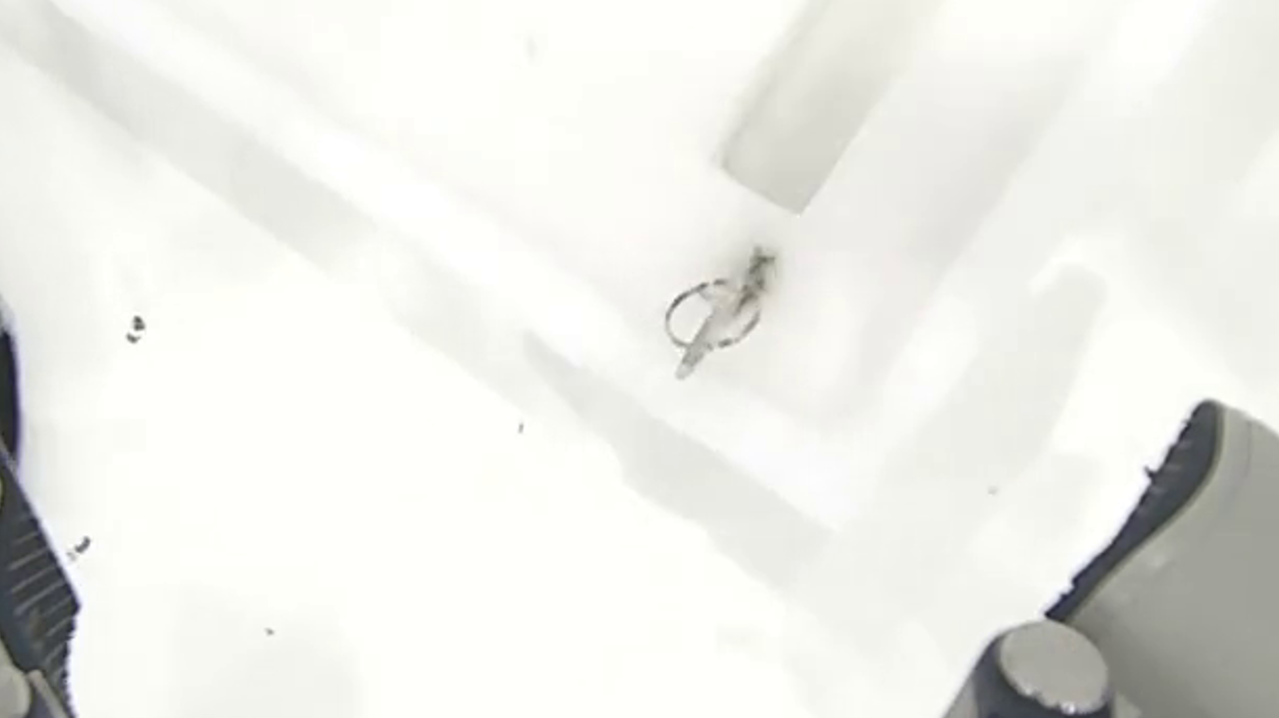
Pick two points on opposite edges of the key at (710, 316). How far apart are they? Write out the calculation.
Physical span ≈ 2.8 cm
Opposite edges: (672, 342), (775, 274)
Span in the image = √((775 - 672)² + (342 - 274)²) = 123 px
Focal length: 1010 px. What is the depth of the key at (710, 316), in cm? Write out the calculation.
Depth = focal length · physical span / span in the image = 1010 · 2.8 / 123 = 23.0 cm
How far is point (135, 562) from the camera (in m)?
0.336
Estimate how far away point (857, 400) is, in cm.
21.6
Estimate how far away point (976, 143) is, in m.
0.205
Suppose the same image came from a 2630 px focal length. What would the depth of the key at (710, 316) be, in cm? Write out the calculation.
Depth = focal length · physical span / span in the image = 2630 · 2.8 / 123 = 59.9 cm
